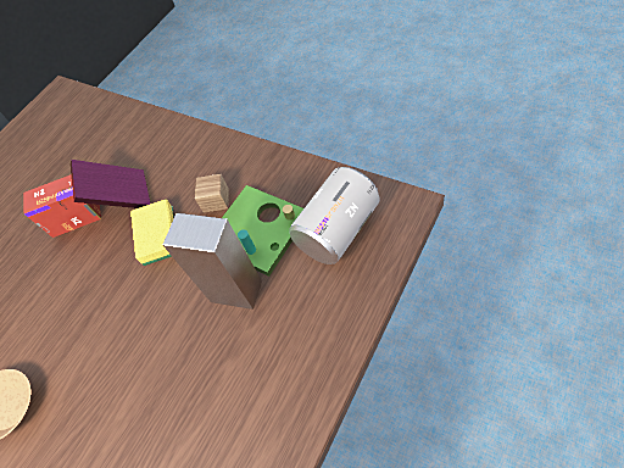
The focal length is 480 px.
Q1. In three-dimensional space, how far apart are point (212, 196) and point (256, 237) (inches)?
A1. 3in

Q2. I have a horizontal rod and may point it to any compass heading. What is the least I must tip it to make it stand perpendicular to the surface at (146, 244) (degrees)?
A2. 90 degrees

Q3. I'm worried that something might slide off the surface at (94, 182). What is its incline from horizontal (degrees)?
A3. 42 degrees

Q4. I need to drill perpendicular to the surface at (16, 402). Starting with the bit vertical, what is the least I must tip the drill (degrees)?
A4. 0 degrees

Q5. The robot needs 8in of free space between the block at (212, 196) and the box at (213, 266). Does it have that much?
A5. no

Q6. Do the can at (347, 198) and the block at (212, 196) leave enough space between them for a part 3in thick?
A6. yes

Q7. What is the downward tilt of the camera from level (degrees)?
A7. 57 degrees

